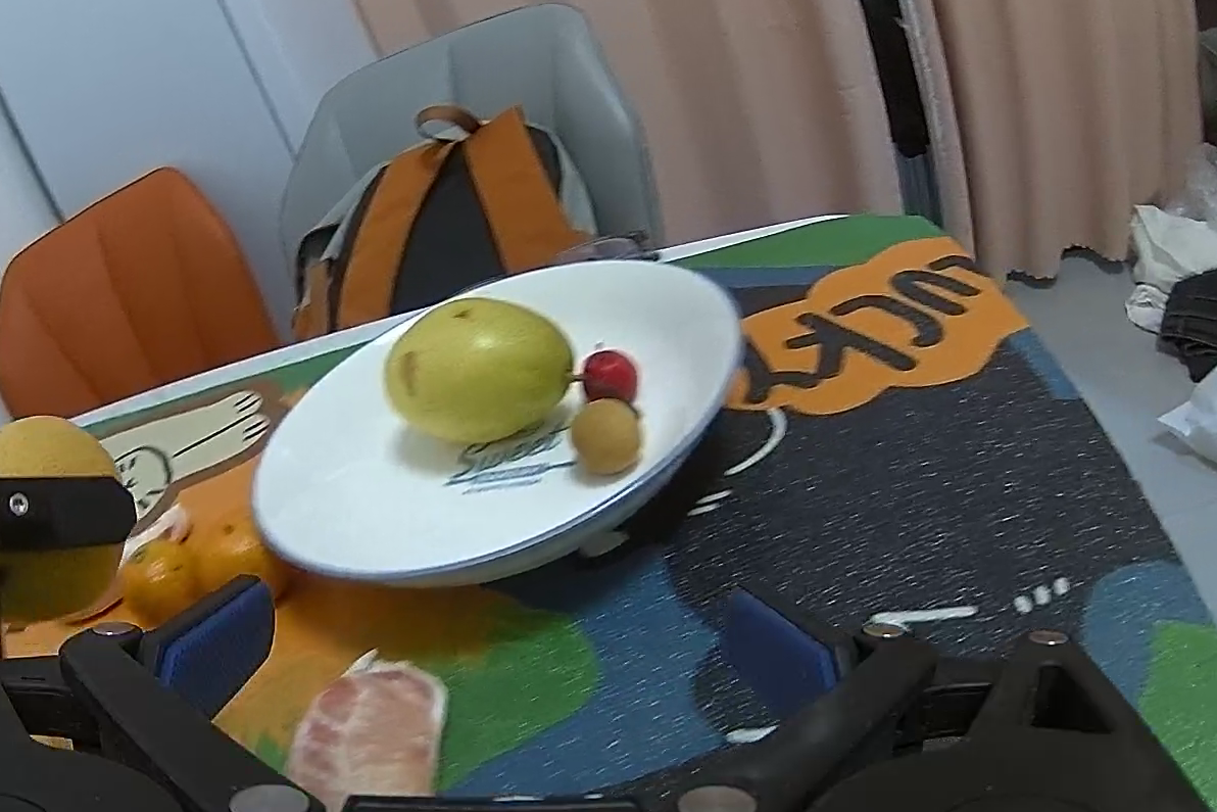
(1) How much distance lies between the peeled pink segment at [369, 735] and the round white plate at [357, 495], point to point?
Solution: ~13 centimeters
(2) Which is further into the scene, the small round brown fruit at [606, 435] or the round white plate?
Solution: The round white plate
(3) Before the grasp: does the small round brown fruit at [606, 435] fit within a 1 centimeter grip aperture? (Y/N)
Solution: N
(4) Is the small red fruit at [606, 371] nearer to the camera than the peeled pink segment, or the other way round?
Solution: The peeled pink segment
